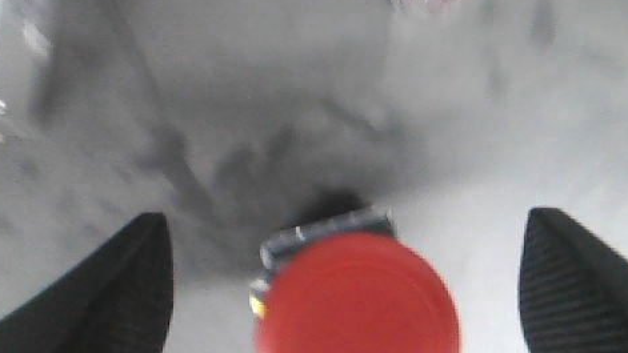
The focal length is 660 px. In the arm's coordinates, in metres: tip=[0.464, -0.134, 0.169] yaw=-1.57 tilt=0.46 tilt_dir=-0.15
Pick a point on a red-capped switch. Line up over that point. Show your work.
Red-capped switch: pixel (355, 347)
Going straight down, the gripper lands at: (346, 245)
Gap right in the picture ≈ 0.002 m
Gap up in the picture ≈ -0.019 m
Picture right, in the arm's axes = (cos(yaw), sin(yaw)) = (cos(-1.57), sin(-1.57)) = (0.001, -1.000)
Picture up, in the arm's axes = (-sin(yaw), cos(yaw)) = (1.000, 0.001)
Move = gap right × picture right + gap up × picture up = 0.002 × (0.001, -1.000) + (-0.019) × (1.000, 0.001) = (-0.019, -0.002) m
New position = tip + move = (0.464, -0.134) + (-0.019, -0.002) = (0.445, -0.136) m
Length of the move = √((-0.019)² + (-0.002)²) = 0.019 m
Lined up before moving (within 0.02 m)? 0.019 < 0.02, so yes
